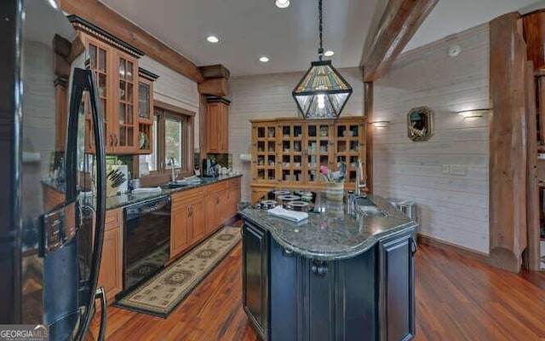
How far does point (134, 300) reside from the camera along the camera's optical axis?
247cm

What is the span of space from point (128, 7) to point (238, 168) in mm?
3520

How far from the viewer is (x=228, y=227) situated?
4961 millimetres

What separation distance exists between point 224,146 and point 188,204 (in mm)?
2173

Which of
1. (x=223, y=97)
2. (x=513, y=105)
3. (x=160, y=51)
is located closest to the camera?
(x=513, y=105)

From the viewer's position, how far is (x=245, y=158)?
5621 millimetres

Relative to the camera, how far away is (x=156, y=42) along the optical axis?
3.77 meters

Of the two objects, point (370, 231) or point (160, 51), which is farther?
point (160, 51)

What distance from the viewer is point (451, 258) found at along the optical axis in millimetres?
3508

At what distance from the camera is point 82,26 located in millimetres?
2398

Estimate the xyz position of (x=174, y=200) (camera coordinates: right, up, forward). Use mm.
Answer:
(-1261, -391, 3291)

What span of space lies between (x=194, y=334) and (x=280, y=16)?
3479 millimetres

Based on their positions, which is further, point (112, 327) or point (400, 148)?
point (400, 148)

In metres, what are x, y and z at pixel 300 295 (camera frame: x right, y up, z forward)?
(0.18, -0.80, 1.63)

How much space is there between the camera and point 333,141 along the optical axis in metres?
4.88

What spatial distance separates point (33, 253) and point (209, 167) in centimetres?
455

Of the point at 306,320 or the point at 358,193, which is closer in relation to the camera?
the point at 306,320

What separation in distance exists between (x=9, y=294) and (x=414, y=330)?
2207 millimetres

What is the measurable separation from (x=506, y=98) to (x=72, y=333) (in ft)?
14.4

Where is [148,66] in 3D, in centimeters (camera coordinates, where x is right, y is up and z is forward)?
(-184, 155, 377)

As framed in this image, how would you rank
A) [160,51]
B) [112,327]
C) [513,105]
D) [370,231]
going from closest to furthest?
[370,231] < [112,327] < [513,105] < [160,51]

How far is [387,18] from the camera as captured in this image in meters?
2.90

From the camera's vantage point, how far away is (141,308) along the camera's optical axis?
2.35 meters
